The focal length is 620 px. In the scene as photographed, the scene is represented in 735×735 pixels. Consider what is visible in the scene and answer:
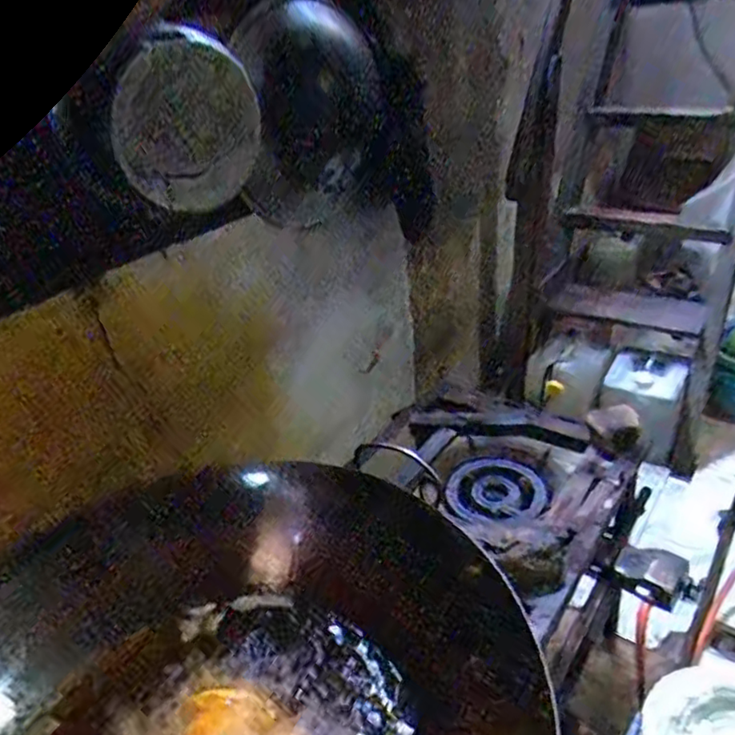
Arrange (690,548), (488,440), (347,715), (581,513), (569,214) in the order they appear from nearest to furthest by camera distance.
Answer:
(347,715) → (581,513) → (488,440) → (690,548) → (569,214)

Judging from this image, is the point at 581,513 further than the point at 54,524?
Yes

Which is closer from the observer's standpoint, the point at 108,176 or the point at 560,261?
the point at 108,176

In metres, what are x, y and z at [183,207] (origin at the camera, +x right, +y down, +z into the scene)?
(-0.313, -0.272, 1.047)

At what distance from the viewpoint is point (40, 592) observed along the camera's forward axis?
3.337 feet

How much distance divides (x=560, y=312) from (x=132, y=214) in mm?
1884

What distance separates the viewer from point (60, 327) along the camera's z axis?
107.4cm

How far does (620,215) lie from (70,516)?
1.979 m

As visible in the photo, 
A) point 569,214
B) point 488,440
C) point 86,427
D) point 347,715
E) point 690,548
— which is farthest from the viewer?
point 569,214

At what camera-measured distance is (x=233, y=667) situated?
98.5 cm

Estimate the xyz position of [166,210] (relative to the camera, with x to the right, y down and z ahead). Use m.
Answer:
(-0.340, -0.265, 1.041)

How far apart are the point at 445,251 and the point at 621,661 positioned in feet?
4.258

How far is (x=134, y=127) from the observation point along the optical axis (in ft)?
3.119

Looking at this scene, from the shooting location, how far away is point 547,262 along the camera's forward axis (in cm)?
230.3

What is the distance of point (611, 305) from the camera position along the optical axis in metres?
2.307

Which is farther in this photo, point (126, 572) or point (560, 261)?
point (560, 261)

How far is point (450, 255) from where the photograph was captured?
1.978 m

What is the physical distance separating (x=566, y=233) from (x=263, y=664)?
1.849m

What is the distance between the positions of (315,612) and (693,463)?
1.905 m

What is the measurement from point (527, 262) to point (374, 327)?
82.8cm

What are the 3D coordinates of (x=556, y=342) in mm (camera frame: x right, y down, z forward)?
(803, -107, 2621)

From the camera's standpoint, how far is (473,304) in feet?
7.689

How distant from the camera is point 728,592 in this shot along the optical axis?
6.171ft
